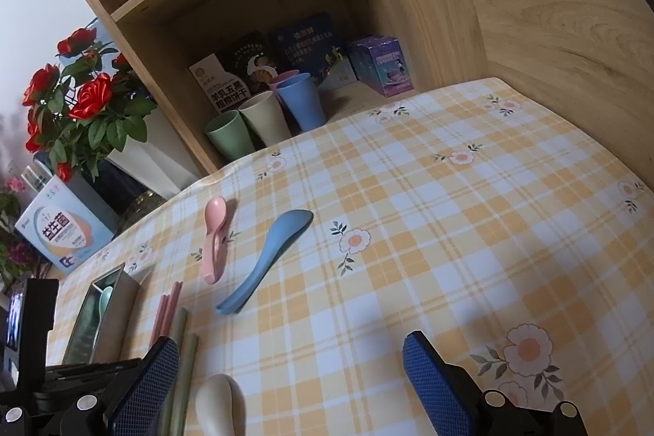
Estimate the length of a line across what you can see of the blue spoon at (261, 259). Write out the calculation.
Actual span ≈ 13.8 cm
Opposite edges: (218, 313), (302, 210)
Span in the image = √((302 − 218)² + (313 − 210)²) = 133 px
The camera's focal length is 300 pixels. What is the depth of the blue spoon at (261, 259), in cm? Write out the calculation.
Distance = focal length × actual span ÷ span in the image = 300 × 13.8 ÷ 133 = 31.1 cm
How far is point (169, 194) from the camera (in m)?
0.538
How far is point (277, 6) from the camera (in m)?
0.530
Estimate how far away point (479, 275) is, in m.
0.193
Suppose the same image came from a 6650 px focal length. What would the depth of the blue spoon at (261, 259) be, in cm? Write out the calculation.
Distance = focal length × actual span ÷ span in the image = 6650 × 13.8 ÷ 133 = 690.0 cm
